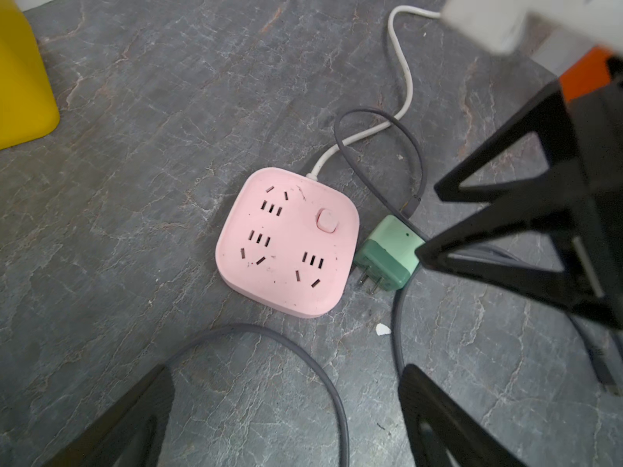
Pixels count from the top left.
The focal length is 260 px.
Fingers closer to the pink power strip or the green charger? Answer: The pink power strip.
